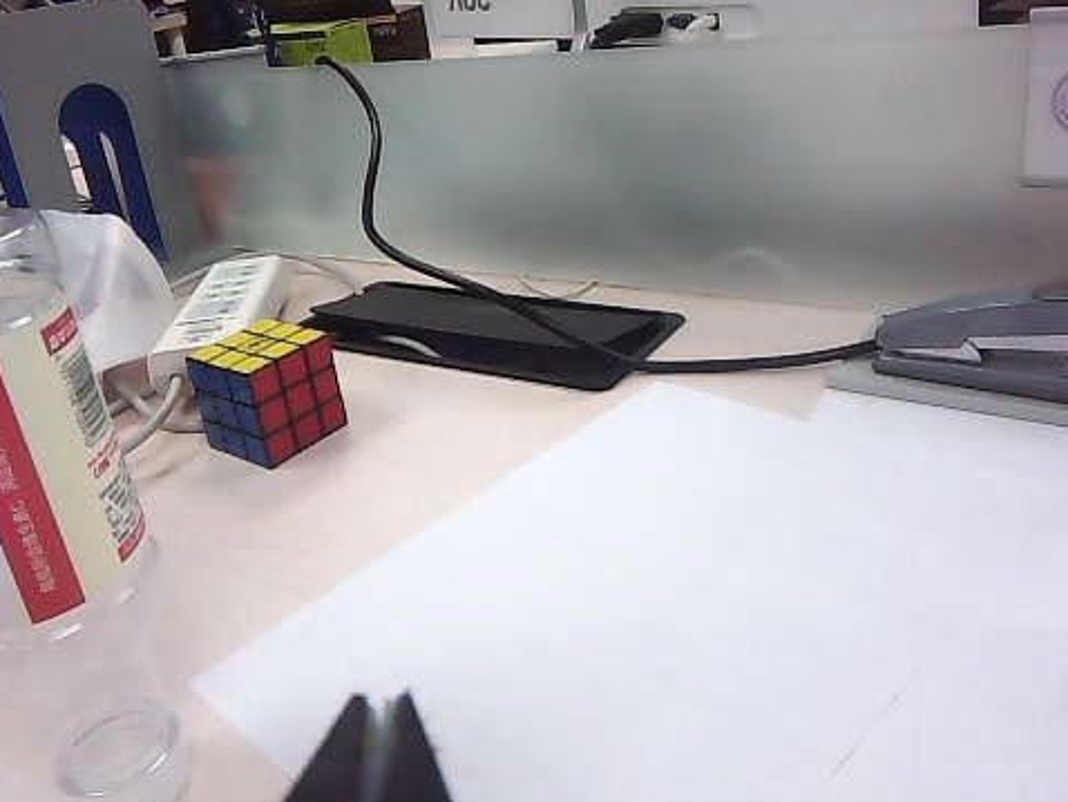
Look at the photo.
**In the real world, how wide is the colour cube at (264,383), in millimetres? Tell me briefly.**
For the colour cube at (264,383), the width is 78 millimetres.

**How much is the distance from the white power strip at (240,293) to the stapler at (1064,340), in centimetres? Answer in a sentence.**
The stapler at (1064,340) lies at a distance from the white power strip at (240,293) of about 49.4 centimetres.

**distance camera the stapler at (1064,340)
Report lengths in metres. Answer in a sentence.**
The camera is separated from the stapler at (1064,340) by 0.478 metres.

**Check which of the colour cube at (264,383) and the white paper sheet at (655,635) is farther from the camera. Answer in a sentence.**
Between the colour cube at (264,383) and the white paper sheet at (655,635), the more distant from the lens is the colour cube.

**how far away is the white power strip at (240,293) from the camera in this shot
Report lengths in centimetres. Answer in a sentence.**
The distance between the lens and the white power strip at (240,293) is 70.5 centimetres.

